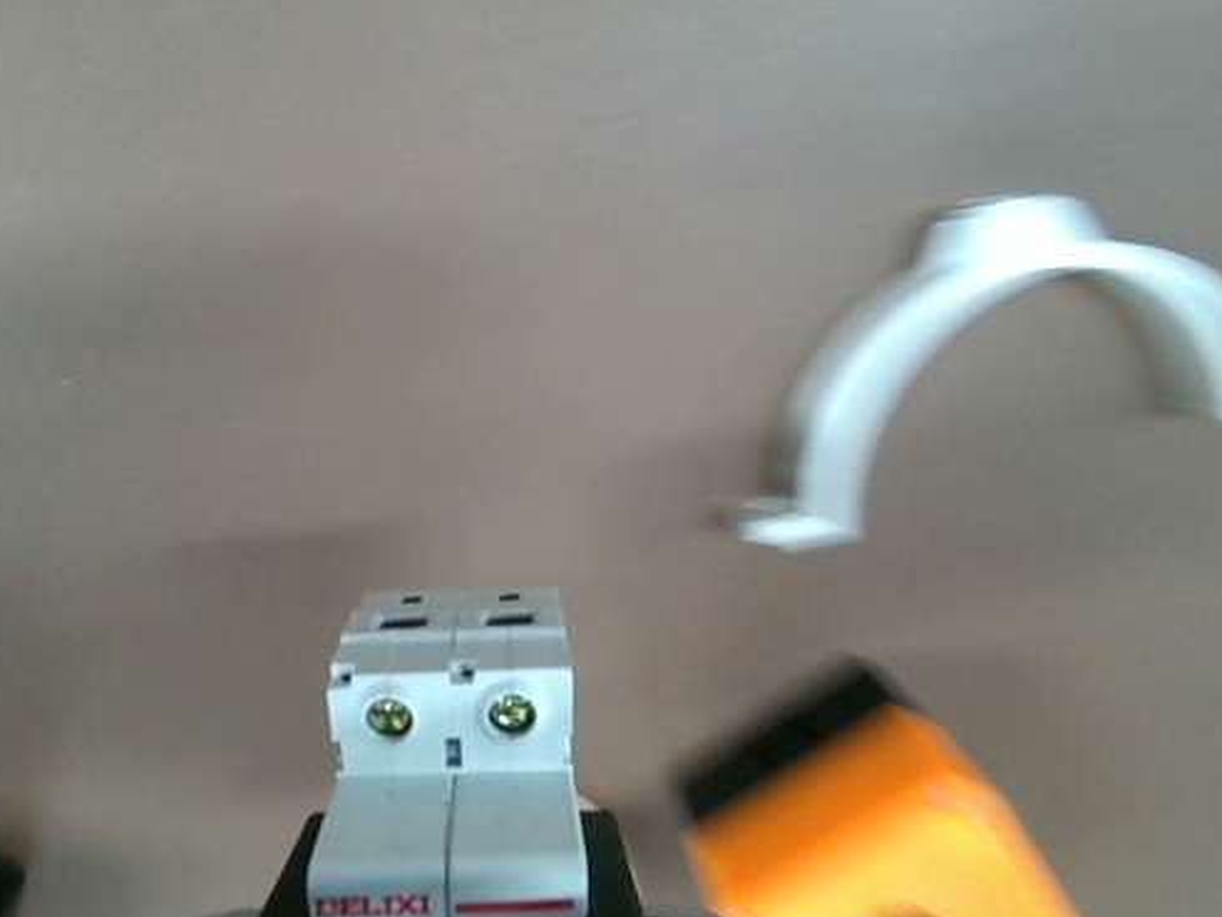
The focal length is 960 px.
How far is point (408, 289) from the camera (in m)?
0.241
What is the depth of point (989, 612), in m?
0.284
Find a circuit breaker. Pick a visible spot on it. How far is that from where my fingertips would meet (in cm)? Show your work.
Where the fingertips would meet: pixel (461, 861), depth ~ 16.4 cm
Circuit breaker: pixel (450, 883), depth ~ 12.3 cm
Ahead = object depth - fingertip depth = 12.3 - 16.4 = -4.1 cm
Right of the fingertips ~ 0.1 cm
Down from the fingertips ~ -1.2 cm
Straight-line distance = sqrt(ahead**2 + right**2 + down**2) = sqrt((-4.1)**2 + 0.1**2 + (-1.2)**2) = 4.3 cm
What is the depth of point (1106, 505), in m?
0.275
